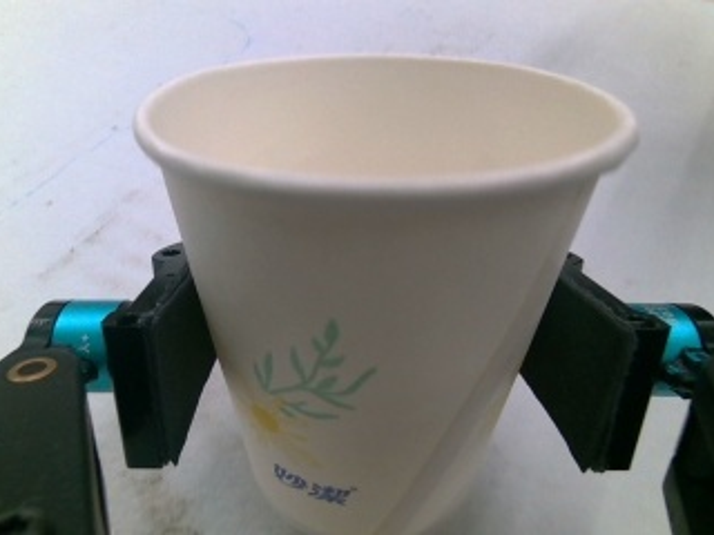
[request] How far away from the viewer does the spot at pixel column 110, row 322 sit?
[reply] About 0.071 m.
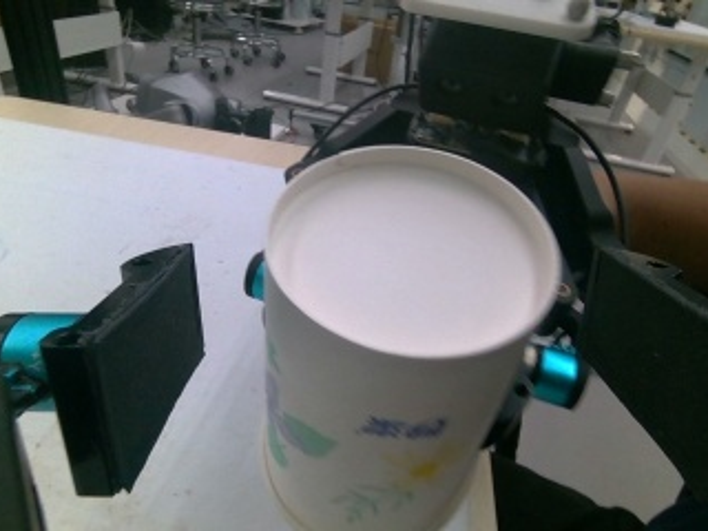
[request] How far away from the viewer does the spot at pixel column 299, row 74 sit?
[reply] About 3.187 m.
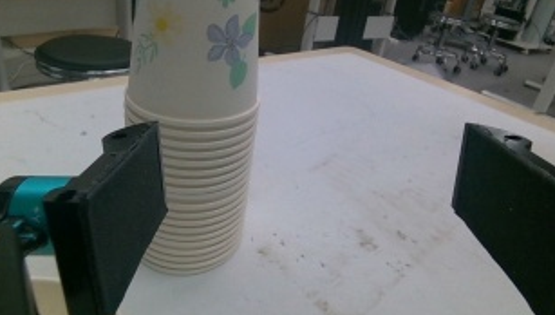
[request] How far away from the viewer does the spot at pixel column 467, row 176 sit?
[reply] About 0.103 m.
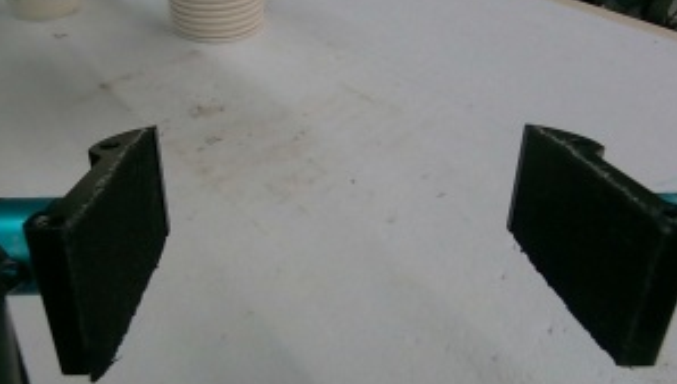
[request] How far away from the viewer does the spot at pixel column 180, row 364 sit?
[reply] About 0.175 m.
